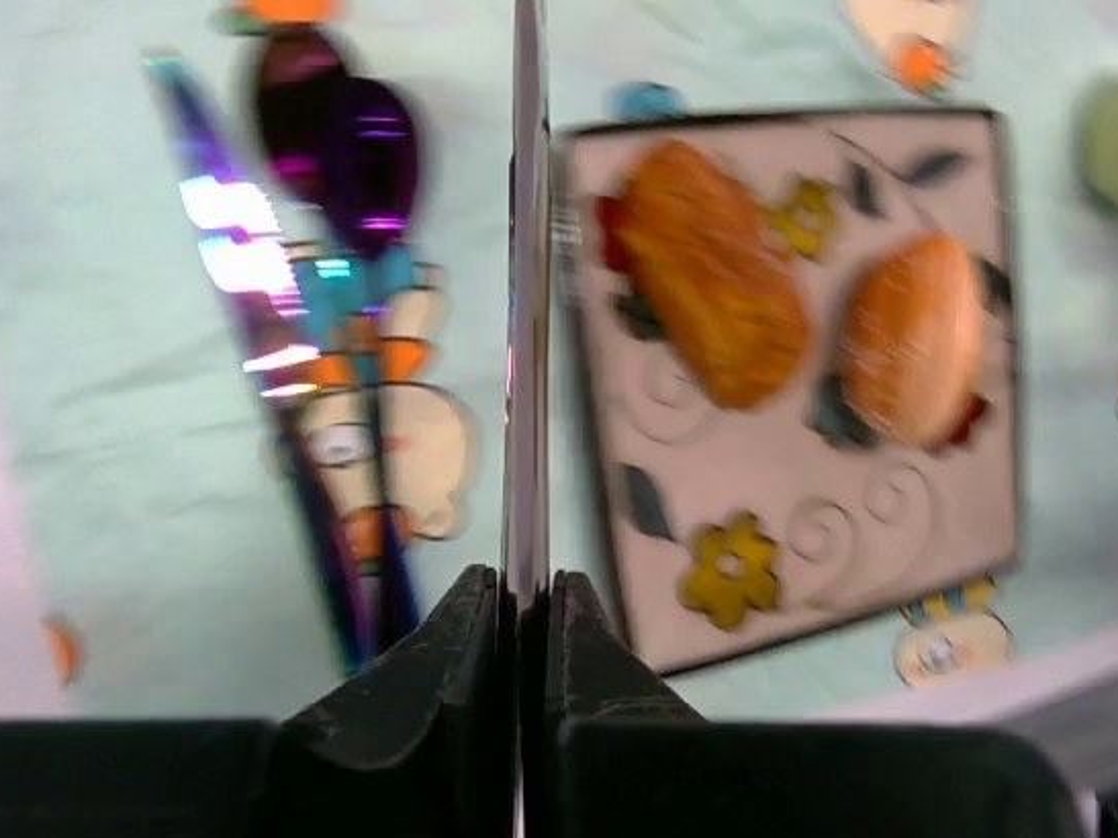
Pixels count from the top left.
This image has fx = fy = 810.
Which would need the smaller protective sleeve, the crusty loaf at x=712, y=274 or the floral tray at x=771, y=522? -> the crusty loaf
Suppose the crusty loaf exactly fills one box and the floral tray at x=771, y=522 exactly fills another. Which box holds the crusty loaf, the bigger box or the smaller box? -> the smaller box
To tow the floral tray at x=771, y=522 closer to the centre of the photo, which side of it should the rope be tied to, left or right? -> left
